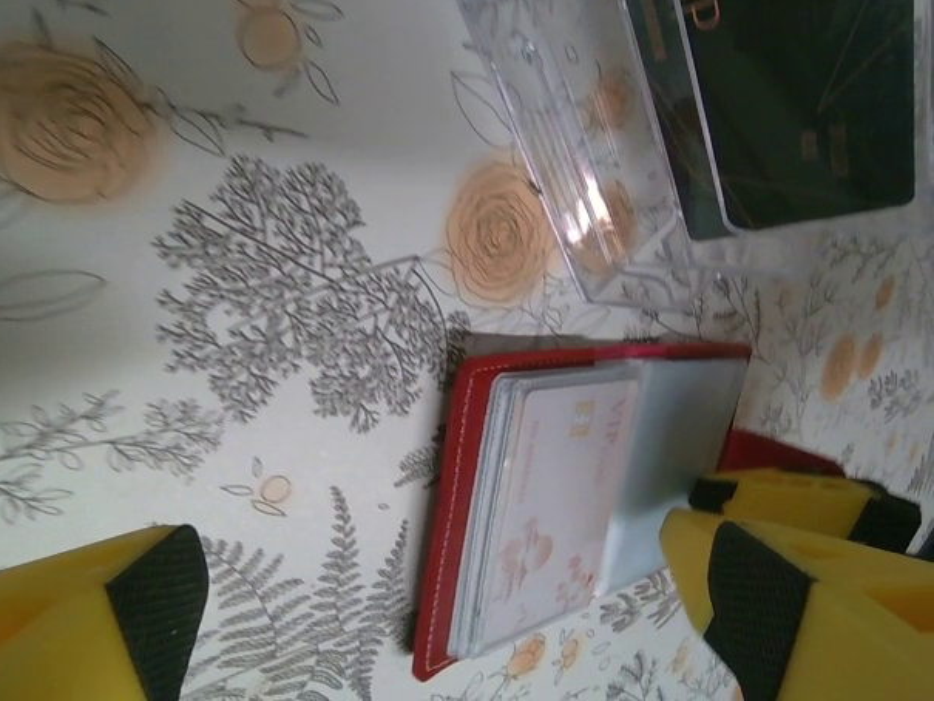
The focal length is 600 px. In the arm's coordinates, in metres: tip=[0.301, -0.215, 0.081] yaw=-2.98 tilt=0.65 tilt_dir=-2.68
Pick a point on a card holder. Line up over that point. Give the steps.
Card holder: pixel (467, 471)
Where the gripper would land: (292, 415)
Offset right in the image ≈ 0.046 m
Offset up in the image ≈ -0.027 m
Image right, in the arm's axes = (cos(yaw), sin(yaw)) = (cos(-2.98), sin(-2.98)) = (-0.987, -0.161)
Image up, in the arm's axes = (-sin(yaw), cos(yaw)) = (0.161, -0.987)
Move = offset right × image right + offset up × image up = 0.046 × (-0.987, -0.161) + (-0.027) × (0.161, -0.987) = (-0.050, 0.019) m
New position = tip + move = (0.301, -0.215) + (-0.050, 0.019) = (0.251, -0.196) m
Distance to move = √((-0.050)² + 0.019²) = 0.053 m
Lined up already (within 0.02 m)? 0.053 ≥ 0.02, so no
